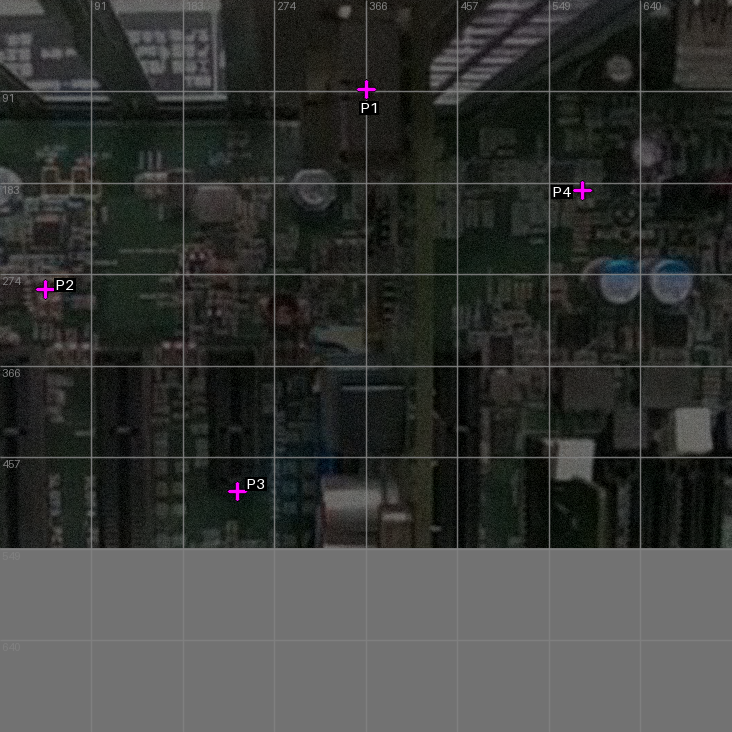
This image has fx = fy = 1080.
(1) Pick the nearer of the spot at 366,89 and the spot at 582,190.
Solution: the spot at 366,89
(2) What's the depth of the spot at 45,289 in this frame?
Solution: 19.8 cm
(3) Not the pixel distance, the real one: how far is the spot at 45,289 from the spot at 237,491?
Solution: 5.3 cm
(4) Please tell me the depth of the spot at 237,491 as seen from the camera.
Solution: 20.2 cm
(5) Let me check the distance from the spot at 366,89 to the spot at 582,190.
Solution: 10.0 cm
